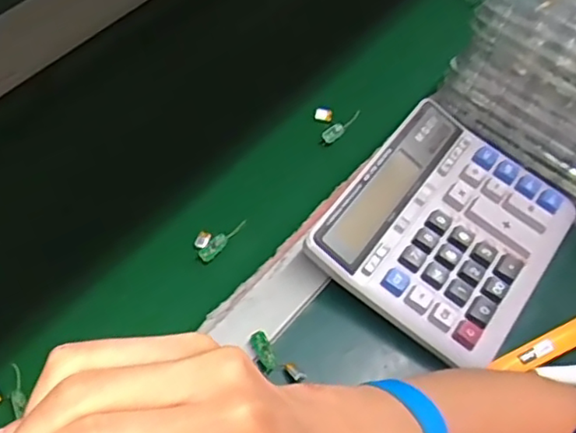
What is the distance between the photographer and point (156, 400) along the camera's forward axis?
18.0 centimetres

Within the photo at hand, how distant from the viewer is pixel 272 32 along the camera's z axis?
1.12m

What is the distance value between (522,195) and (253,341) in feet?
0.82

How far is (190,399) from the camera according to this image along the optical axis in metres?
0.18

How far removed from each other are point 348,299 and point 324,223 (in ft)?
0.20

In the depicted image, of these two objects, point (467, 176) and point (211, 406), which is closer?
point (211, 406)

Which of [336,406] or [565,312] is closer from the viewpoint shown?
[336,406]

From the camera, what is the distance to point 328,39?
1069 mm

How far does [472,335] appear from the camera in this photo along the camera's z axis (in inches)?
17.41

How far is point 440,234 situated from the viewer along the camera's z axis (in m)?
0.48

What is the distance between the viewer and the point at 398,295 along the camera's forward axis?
0.45m

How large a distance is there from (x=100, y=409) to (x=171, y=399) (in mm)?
21

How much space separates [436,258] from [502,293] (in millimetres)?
53

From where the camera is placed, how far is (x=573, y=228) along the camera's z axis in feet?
1.74

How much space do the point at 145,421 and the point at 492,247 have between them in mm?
371

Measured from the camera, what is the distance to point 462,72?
21.08 inches

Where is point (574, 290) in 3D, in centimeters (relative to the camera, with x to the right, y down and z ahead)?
(22.9, 6.1, 51.9)

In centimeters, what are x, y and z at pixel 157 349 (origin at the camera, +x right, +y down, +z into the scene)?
(-4.4, 4.5, 20.3)

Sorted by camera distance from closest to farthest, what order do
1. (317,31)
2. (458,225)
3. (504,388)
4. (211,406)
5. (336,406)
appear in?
(211,406)
(336,406)
(504,388)
(458,225)
(317,31)

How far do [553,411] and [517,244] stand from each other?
0.17 metres

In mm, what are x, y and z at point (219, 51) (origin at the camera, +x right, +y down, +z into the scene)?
(-132, -307, 1165)

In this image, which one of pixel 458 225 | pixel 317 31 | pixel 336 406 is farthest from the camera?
pixel 317 31

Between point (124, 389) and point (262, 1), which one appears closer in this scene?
point (124, 389)
